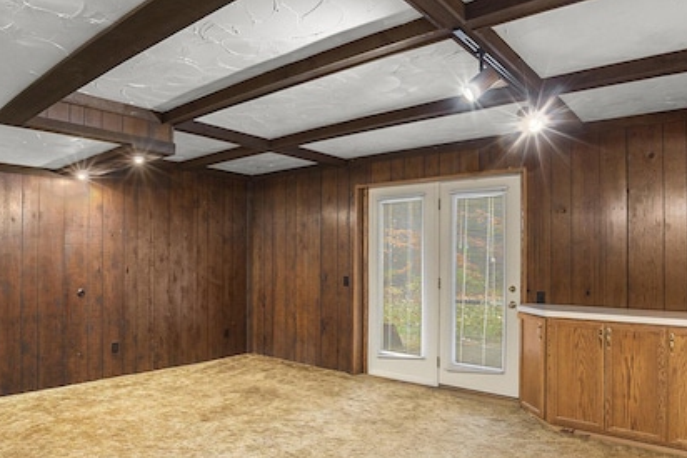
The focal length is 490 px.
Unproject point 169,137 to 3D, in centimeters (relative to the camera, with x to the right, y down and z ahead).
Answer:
(-129, -66, 359)

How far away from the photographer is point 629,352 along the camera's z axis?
3.57 meters

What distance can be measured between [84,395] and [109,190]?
2.21 metres

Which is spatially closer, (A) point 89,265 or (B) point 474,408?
(B) point 474,408

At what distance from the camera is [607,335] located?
366 cm

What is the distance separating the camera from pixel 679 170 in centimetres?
401

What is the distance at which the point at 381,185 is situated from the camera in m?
5.47

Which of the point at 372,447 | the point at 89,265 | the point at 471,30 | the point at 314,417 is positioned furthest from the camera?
the point at 89,265

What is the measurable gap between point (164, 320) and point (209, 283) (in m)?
0.77

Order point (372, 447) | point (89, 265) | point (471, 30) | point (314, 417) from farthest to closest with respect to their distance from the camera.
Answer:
1. point (89, 265)
2. point (314, 417)
3. point (372, 447)
4. point (471, 30)

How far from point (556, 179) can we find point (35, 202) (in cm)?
495

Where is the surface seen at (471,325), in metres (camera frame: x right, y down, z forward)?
(1.21, 0.95, 4.84)

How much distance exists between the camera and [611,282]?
4.21m

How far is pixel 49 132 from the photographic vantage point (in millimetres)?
3282

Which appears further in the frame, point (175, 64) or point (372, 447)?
point (372, 447)

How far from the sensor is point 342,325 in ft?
18.6

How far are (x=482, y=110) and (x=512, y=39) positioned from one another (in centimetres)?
110

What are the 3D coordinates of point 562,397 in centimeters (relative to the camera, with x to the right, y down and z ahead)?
(163, 127, 379)

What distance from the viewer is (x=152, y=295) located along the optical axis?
5.59 m

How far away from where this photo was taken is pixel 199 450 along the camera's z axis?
10.4 feet

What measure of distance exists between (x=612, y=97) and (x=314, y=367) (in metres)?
3.98

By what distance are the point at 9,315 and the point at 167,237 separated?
1.87 meters

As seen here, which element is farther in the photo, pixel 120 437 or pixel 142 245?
pixel 142 245
